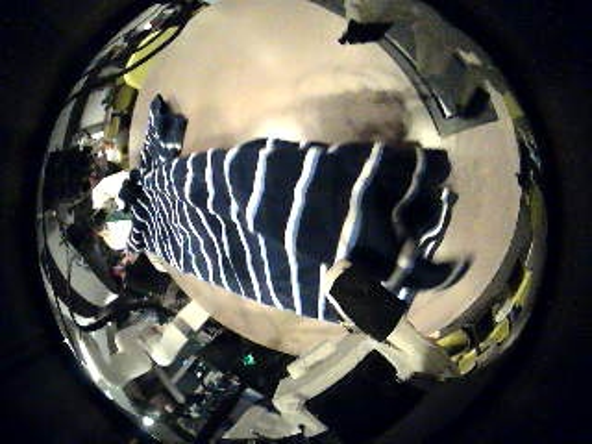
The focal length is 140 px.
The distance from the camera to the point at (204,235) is 16.7 centimetres.
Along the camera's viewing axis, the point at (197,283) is 27.8 centimetres out.
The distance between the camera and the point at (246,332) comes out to 28.7 centimetres.
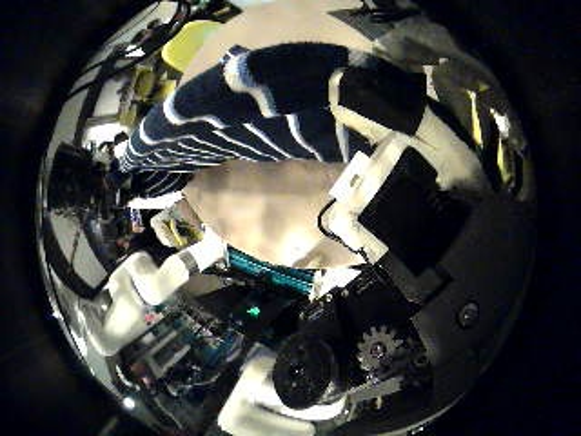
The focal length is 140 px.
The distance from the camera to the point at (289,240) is 29.3 centimetres.
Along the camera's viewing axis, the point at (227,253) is 47.9 centimetres out.
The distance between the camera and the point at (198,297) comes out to 36.9 centimetres.
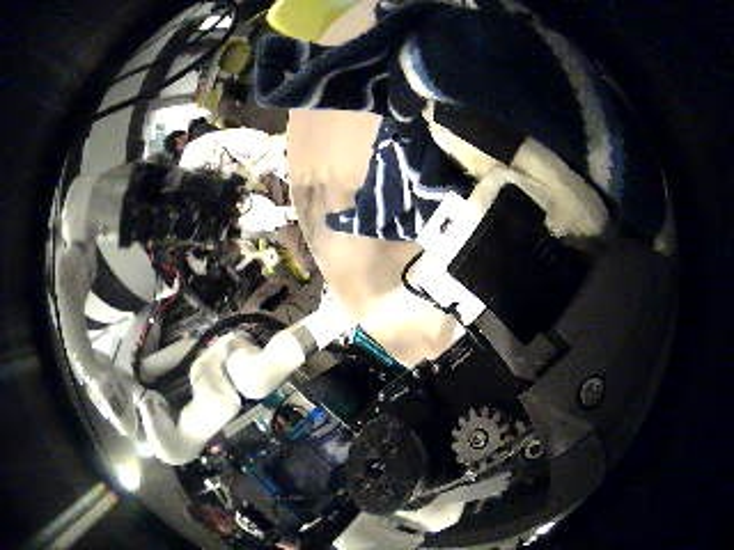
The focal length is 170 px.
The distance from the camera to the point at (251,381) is 27.3 centimetres.
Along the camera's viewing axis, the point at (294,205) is 37.8 centimetres out.
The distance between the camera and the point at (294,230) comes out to 76.8 centimetres.
